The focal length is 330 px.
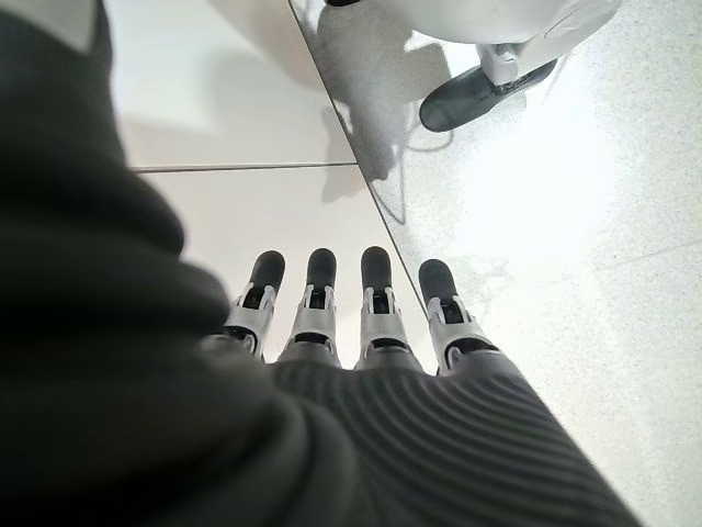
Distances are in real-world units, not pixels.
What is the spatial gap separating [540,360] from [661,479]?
0.971ft

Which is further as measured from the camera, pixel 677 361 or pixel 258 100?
pixel 677 361

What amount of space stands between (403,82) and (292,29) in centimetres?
19.0

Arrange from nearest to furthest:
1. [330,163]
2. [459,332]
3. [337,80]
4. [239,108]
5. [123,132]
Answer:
[459,332] → [123,132] → [239,108] → [330,163] → [337,80]

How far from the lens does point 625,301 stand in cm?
49.6

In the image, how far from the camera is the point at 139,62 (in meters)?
0.19

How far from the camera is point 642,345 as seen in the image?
503 mm

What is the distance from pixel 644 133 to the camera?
1.417 feet

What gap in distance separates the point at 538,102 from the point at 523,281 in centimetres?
27.2

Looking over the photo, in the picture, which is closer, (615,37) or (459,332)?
(459,332)

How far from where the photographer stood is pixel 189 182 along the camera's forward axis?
0.19 metres

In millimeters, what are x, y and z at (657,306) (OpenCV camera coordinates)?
(495, 61, 481)

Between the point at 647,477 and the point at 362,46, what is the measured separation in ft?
2.90

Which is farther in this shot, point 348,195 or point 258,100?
point 348,195

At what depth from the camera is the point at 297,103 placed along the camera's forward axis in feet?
1.24

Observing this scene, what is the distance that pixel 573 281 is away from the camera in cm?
51.8

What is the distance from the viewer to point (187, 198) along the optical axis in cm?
18.5

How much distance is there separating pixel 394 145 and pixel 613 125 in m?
0.30

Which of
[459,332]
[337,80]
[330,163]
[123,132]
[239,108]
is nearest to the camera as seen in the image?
[459,332]

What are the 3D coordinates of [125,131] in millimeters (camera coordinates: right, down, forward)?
(-99, -68, 165)

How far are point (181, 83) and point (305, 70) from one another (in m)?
0.28

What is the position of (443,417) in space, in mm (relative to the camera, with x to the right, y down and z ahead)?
(22, 28, 61)

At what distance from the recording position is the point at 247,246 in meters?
0.21
